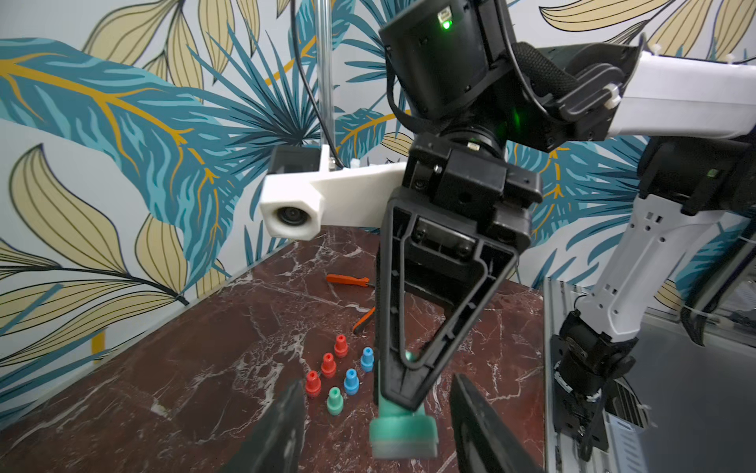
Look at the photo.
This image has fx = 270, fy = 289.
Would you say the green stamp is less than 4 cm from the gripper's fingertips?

Yes

